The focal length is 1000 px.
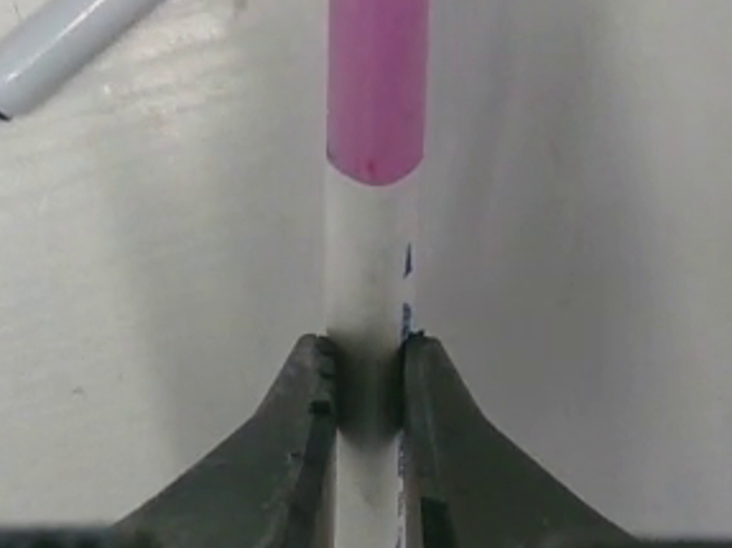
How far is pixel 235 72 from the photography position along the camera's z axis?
6.20 inches

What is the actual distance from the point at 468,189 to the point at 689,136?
3.8cm

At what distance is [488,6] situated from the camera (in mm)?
157

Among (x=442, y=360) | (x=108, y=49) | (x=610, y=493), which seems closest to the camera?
(x=442, y=360)

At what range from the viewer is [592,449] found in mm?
175

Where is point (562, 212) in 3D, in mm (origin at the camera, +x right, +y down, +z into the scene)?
(33, -10, 165)

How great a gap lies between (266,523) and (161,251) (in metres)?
0.09

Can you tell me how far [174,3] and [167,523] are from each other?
97 mm

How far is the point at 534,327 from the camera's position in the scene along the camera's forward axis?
0.17m

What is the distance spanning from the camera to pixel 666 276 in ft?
0.55

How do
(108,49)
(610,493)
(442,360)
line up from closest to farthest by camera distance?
(442,360) < (108,49) < (610,493)

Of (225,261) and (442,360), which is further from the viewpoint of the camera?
(225,261)

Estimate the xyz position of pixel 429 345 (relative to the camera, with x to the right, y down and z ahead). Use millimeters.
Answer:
(9, 10, 139)

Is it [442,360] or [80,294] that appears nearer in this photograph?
[442,360]

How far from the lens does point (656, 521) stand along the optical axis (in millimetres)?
178

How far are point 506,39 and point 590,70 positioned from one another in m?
0.01

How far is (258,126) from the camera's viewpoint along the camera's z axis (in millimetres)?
160

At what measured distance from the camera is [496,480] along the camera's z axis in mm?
93

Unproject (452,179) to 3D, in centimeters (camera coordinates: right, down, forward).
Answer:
(1.4, -1.6, 16.3)

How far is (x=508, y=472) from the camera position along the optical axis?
0.09 meters

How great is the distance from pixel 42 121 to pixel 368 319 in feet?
0.21

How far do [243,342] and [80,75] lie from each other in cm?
5.1

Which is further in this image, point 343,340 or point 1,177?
point 1,177
